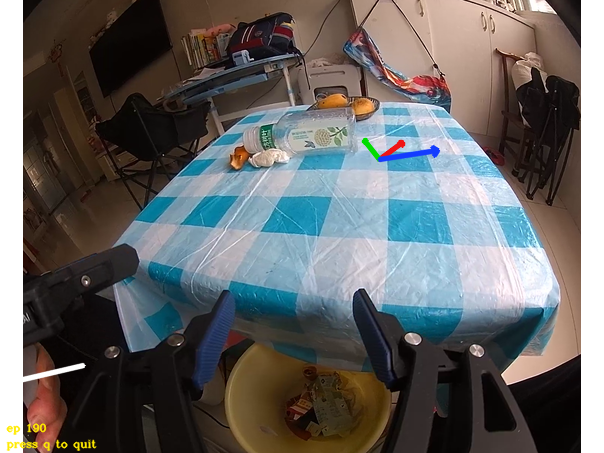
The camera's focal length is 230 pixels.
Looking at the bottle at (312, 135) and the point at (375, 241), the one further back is the bottle at (312, 135).
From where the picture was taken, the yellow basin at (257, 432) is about 9 inches away.
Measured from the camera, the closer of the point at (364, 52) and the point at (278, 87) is the point at (364, 52).
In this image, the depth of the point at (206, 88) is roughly 43 inches.
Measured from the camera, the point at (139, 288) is 10 inches away.
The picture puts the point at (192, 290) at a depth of 7 inches.
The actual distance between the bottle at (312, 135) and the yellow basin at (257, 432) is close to 17 inches.
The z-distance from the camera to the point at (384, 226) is 7 inches.
